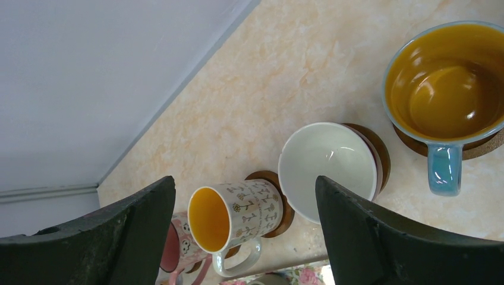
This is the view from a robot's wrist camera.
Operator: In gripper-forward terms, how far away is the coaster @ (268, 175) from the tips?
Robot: 0.153 m.
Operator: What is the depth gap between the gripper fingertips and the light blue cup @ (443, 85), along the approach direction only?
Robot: 0.140 m.
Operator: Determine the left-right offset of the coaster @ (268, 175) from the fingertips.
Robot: Right: 0.031 m.
